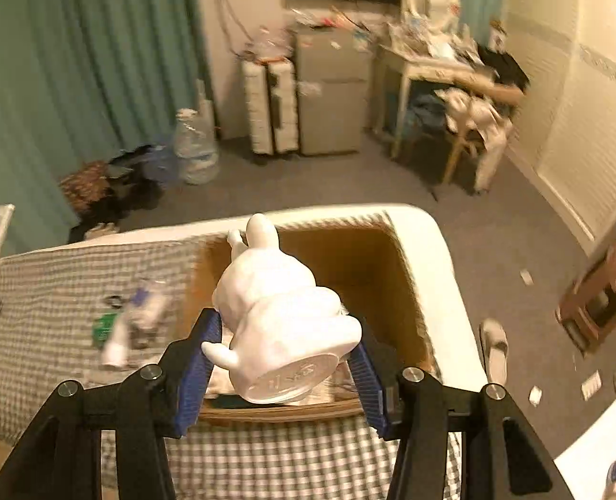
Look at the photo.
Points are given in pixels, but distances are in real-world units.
<question>How far apart, point to point, are the spot at pixel (433, 20) and the spot at pixel (76, 174)? A rough figure will do.</question>
<answer>2.5 m</answer>
<question>Is the spot at pixel (359, 276) more distant from the camera than 0.32 m? (Y/N)</question>
<answer>Y</answer>
<question>What depth would a depth sensor at the camera report for the spot at pixel (90, 195)? A rough figure will do.</question>
<answer>1.4 m</answer>
<question>Along the viewing direction, how far away is the spot at pixel (76, 174)? A rough figure will do.</question>
<answer>1.4 m</answer>
<question>Tell me if the spot at pixel (396, 164) is beyond 4 m from the camera. (Y/N)</question>
<answer>N</answer>
<question>Which is the more distant of the spot at pixel (87, 238) and the spot at pixel (407, 99)?</question>
<answer>the spot at pixel (407, 99)</answer>
<question>what is distance between the spot at pixel (396, 164) and the spot at pixel (359, 276)
A rough figure will do.</question>
<answer>1.5 m</answer>
